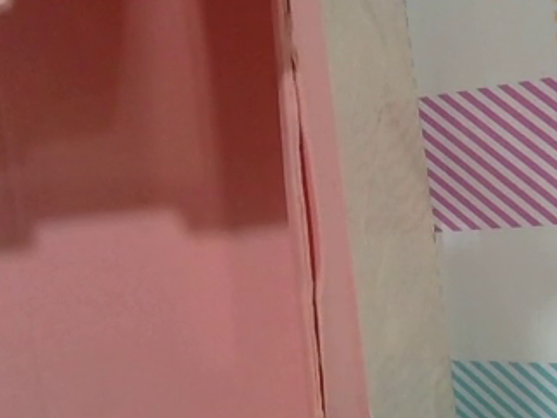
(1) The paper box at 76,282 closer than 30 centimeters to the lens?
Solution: yes
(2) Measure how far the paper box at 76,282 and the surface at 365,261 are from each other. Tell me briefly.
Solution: Estimated: 21.7 centimeters.
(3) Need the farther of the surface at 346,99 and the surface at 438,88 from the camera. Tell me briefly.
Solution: Farther: the surface at 438,88
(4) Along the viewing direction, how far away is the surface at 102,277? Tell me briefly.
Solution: That's 12.6 centimeters.
